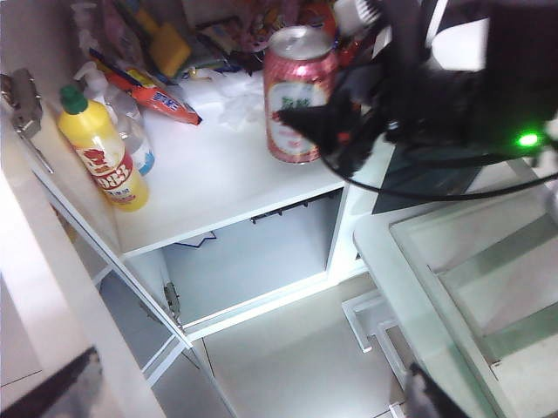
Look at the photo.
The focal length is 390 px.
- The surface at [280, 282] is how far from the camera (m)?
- 1.076 meters, roughly.
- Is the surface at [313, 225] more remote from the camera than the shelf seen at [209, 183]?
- Yep
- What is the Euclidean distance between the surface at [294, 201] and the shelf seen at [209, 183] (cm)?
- They're about 16.1 centimeters apart.
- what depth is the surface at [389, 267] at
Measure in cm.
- The camera is 73.3 centimeters from the surface at [389, 267].
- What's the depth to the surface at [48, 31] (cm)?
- About 63.3 centimeters from the camera.
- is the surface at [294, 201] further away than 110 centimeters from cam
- Nope
